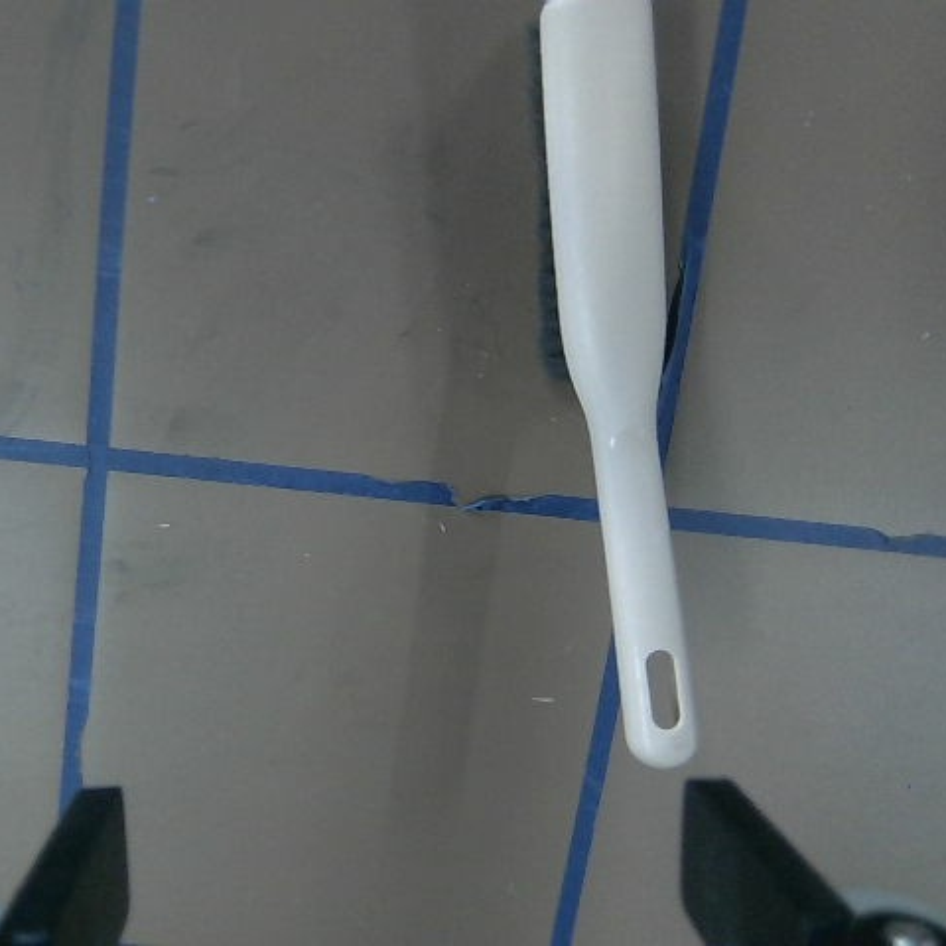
### Should the end effector go left or right so it's aligned with the white brush at (596, 40)?
[A] left
[B] right
B

### How much reach is still needed along the approach axis to get level with the white brush at (596, 40)?
[A] 0.523m
[B] 0.295m
[C] 0.166m
C

### The white brush at (596, 40) - up or down from the gripper axis in the wrist image?
[A] down
[B] up
B

